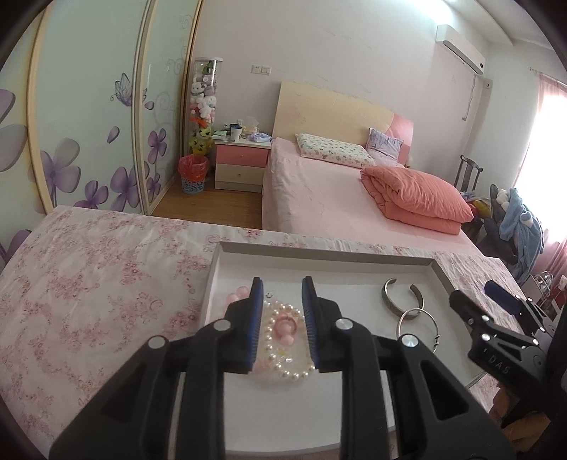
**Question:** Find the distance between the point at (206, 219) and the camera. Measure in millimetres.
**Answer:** 1506 millimetres

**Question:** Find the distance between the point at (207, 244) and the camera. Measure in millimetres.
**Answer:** 275 millimetres

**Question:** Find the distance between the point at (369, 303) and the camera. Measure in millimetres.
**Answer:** 239 millimetres

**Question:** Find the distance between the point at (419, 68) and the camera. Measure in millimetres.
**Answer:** 1492 millimetres

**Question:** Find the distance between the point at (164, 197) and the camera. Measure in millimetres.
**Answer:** 1623 millimetres

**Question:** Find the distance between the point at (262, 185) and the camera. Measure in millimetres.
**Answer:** 1732 millimetres

